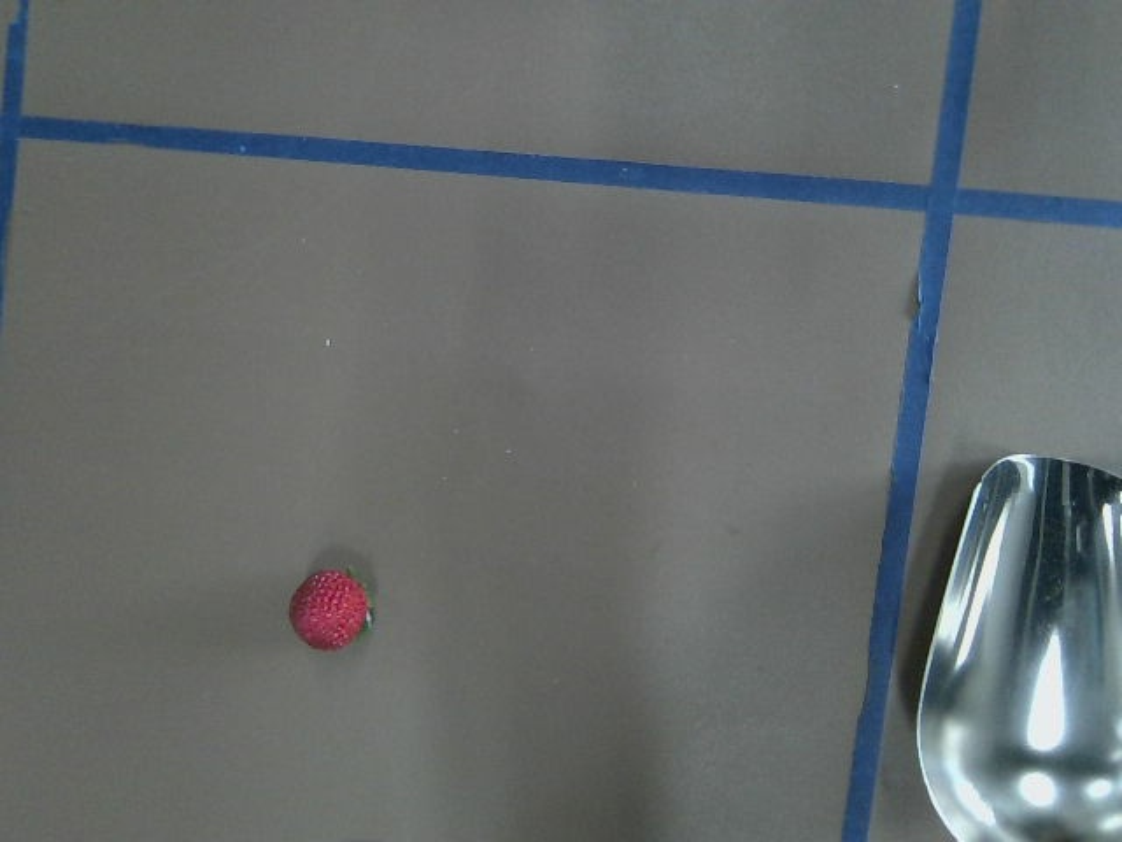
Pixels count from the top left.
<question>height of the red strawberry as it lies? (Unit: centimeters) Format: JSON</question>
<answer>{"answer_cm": 2.9}</answer>
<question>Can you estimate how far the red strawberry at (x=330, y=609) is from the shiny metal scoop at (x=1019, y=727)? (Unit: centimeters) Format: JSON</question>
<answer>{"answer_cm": 26.3}</answer>
